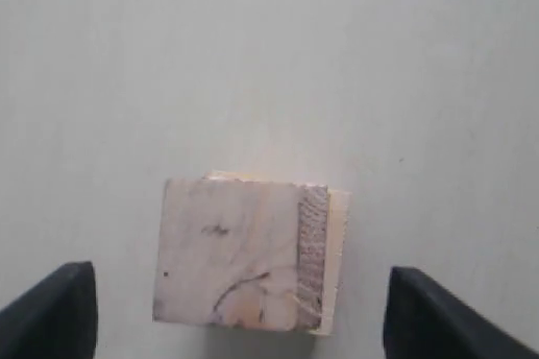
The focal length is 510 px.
Q: How close are the fingertips to the wood cube, distance-wise? Give it in cm.
A: 1.9 cm.
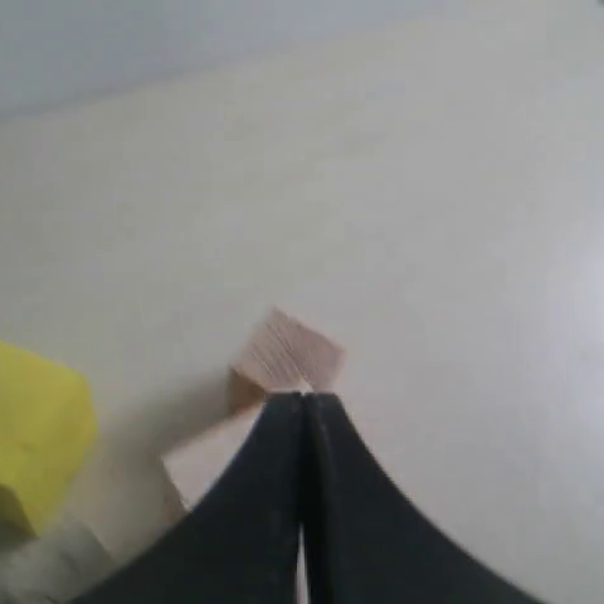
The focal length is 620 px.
Q: How close are the fingertips to the wood cube at (286, 355), distance-wise? Give it in cm.
A: 21.9 cm.
